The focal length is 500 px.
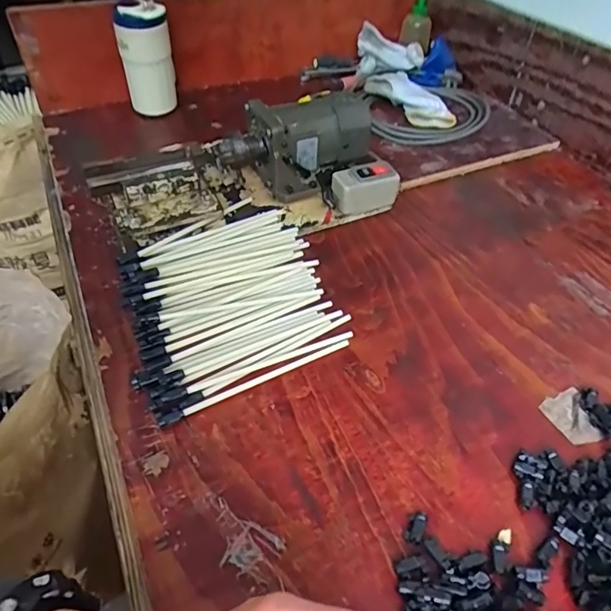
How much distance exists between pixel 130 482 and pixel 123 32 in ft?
1.933

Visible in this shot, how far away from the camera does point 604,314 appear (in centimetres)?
55.3

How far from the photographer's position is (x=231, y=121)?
2.813ft

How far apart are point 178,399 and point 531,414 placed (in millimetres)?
327

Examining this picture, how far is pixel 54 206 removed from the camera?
2.190ft

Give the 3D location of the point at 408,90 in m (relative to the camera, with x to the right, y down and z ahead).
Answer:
(0.173, -0.360, 0.840)

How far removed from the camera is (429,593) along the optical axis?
0.346 meters

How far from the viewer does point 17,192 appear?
2.854 feet

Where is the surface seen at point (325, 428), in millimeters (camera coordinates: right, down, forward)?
(18, 111, 452)

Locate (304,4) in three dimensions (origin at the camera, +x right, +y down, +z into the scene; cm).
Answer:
(-0.2, -52.7, 87.9)

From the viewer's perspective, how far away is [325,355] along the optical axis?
51.4 cm

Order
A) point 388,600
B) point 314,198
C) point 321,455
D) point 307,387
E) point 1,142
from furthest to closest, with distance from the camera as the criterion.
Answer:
point 1,142 → point 314,198 → point 307,387 → point 321,455 → point 388,600

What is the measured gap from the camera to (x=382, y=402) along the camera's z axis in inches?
18.80

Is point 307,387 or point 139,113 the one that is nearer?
point 307,387

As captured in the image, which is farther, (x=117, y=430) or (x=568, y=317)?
(x=568, y=317)

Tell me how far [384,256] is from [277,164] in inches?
7.13

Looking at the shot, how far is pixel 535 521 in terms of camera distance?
0.395 meters

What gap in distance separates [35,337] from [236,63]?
630 mm

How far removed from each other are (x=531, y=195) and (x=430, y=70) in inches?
13.89

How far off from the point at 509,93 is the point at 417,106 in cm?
17.4

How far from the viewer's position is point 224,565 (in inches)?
14.54

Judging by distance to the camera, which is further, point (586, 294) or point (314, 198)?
point (314, 198)

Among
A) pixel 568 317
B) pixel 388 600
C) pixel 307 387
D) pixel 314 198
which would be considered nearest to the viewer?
pixel 388 600
